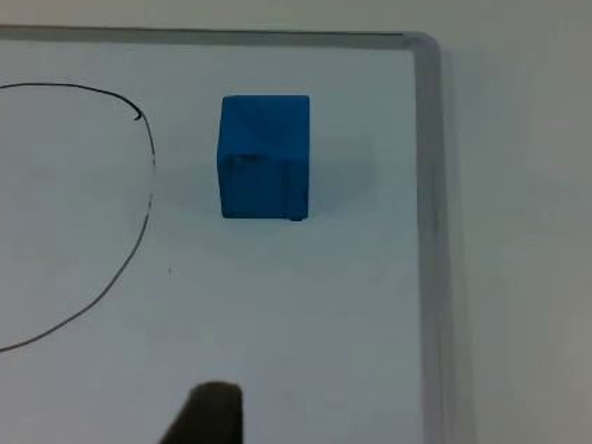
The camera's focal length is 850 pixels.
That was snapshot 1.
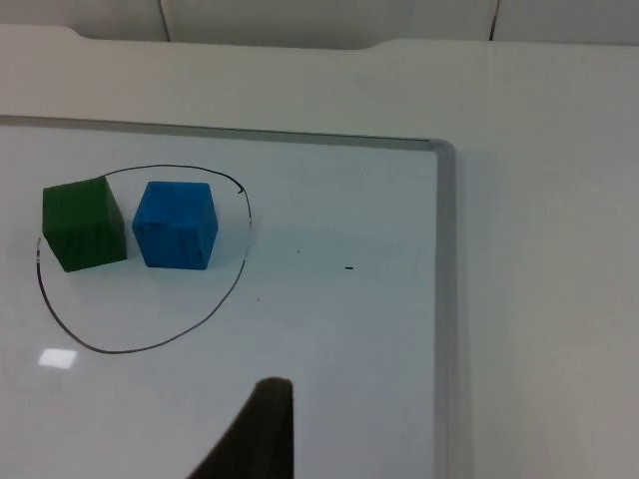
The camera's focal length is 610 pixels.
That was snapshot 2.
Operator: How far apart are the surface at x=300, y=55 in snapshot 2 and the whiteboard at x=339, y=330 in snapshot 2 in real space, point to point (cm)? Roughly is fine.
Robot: 39 centimetres
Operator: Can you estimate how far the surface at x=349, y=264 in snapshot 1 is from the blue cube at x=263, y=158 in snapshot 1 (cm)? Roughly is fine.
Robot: 7 centimetres
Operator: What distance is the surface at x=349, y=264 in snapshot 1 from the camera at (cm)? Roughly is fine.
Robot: 46 centimetres
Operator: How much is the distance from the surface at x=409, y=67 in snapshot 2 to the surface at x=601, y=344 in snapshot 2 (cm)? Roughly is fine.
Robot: 38 centimetres
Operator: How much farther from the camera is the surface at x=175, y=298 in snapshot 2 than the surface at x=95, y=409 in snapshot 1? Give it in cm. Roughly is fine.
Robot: 6 centimetres
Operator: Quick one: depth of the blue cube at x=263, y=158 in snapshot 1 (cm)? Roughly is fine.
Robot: 45 centimetres
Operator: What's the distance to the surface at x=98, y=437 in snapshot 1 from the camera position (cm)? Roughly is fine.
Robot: 40 centimetres
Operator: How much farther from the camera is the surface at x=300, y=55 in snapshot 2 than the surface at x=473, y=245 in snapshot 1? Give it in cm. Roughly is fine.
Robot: 24 centimetres
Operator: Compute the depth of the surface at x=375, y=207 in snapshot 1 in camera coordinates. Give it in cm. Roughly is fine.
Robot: 49 centimetres
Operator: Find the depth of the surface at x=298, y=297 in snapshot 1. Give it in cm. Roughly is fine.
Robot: 45 centimetres
